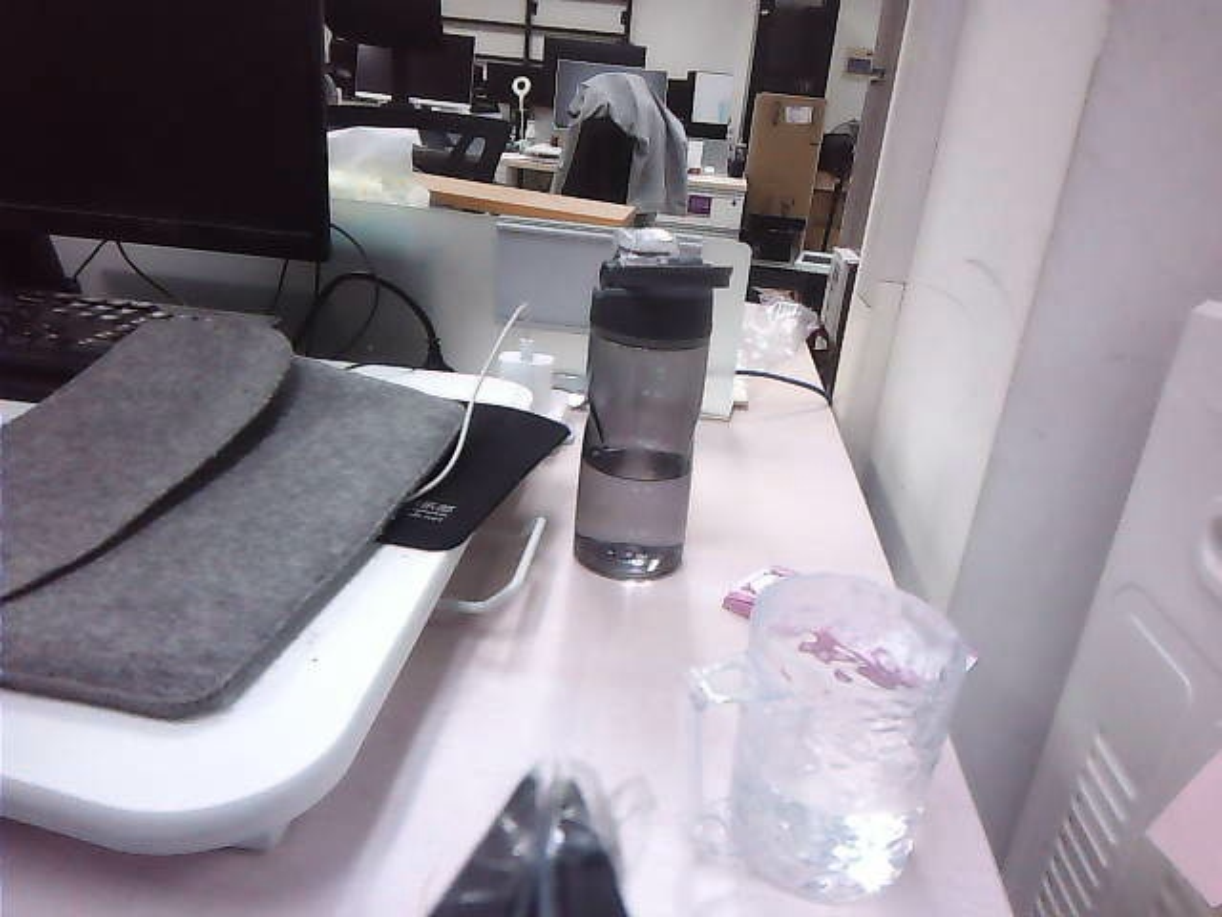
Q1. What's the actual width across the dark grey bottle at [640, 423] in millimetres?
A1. 63 mm

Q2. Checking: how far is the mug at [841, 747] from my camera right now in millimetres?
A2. 298 mm

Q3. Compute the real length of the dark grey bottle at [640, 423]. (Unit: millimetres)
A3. 190 mm

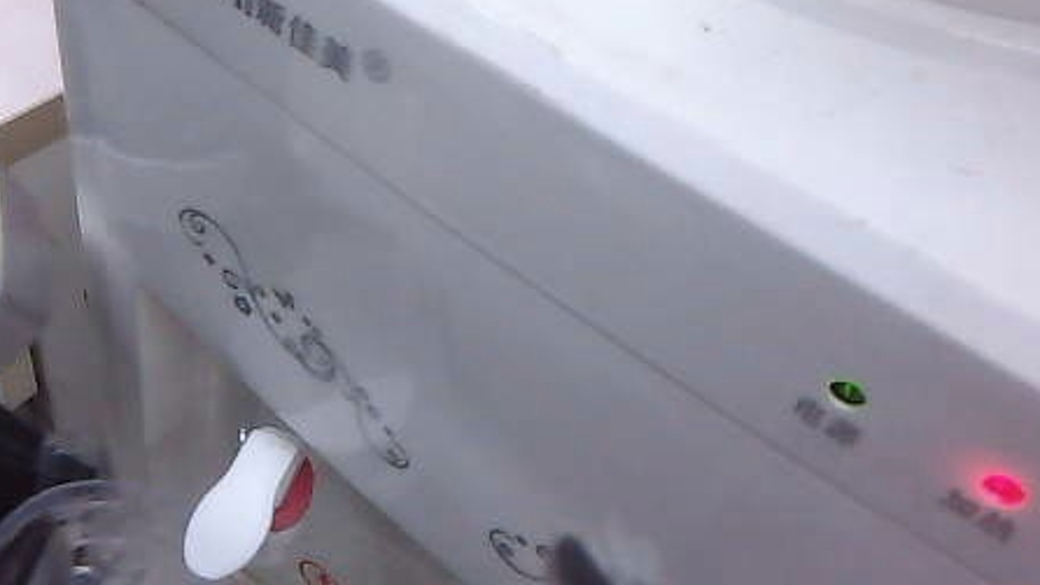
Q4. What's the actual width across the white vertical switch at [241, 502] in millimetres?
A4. 18 mm

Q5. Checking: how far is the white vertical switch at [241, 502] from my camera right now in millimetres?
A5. 283 mm

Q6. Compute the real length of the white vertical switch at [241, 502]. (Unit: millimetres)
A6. 44 mm

